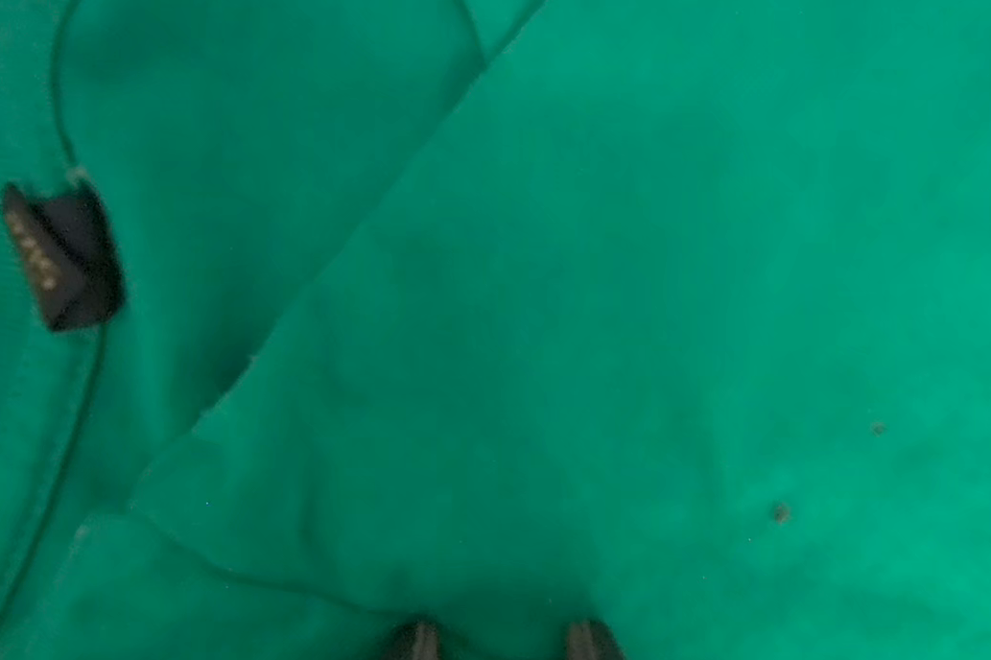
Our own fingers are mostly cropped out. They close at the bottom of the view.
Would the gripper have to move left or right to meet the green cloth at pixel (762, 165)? right
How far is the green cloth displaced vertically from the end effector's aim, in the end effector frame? up by 2.4 inches
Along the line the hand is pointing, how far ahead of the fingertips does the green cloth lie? approx. 1.1 inches
